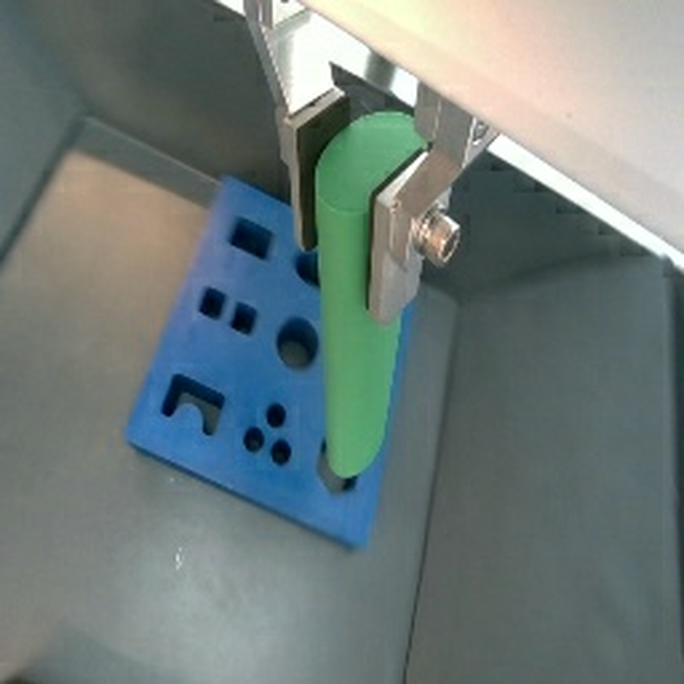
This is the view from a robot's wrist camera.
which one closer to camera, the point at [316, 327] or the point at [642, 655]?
the point at [642, 655]

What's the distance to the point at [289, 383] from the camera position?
15.8 inches

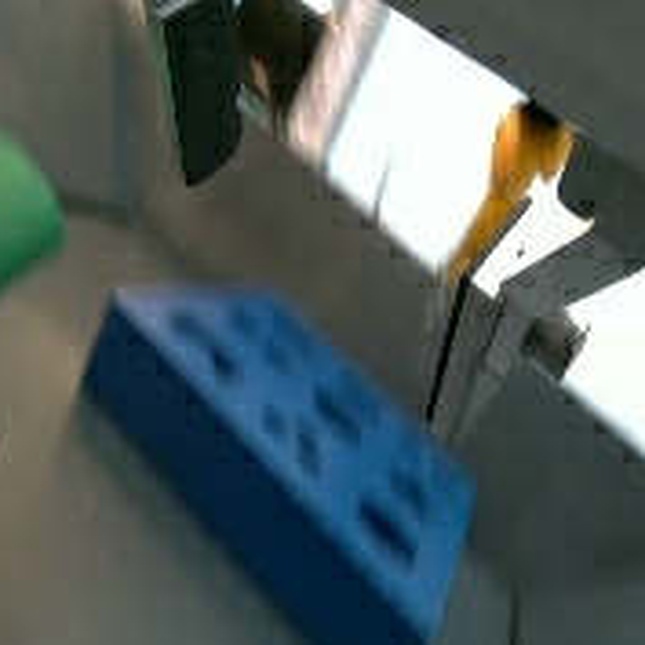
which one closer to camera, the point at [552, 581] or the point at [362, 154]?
the point at [552, 581]

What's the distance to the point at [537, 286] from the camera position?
3.6 inches

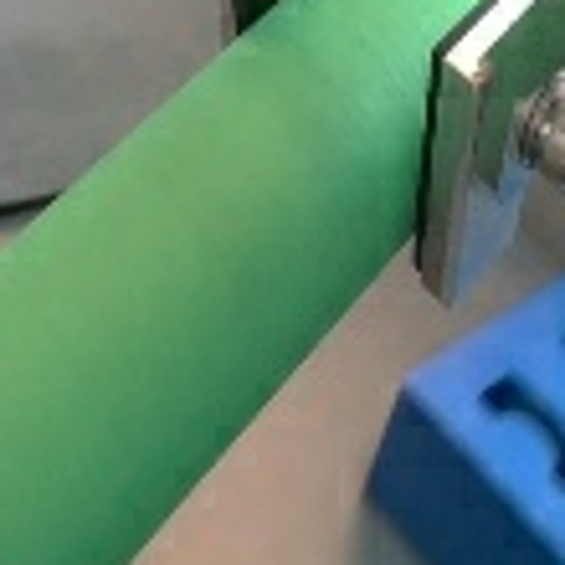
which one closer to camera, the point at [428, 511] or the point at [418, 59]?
the point at [418, 59]

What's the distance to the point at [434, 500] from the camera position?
12.9 inches

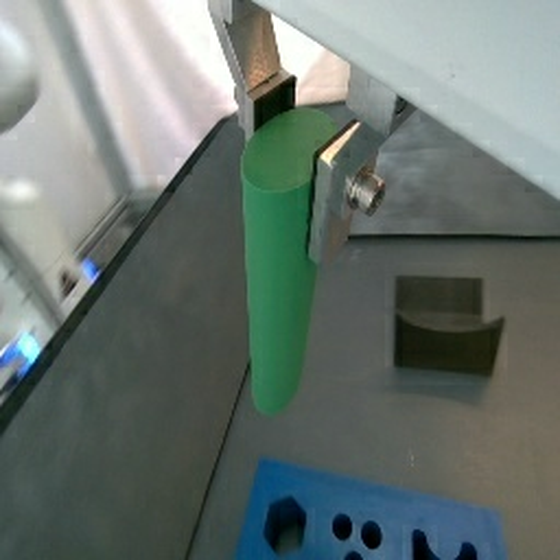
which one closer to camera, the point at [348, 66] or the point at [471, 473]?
the point at [471, 473]

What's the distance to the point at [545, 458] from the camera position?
14.3 inches

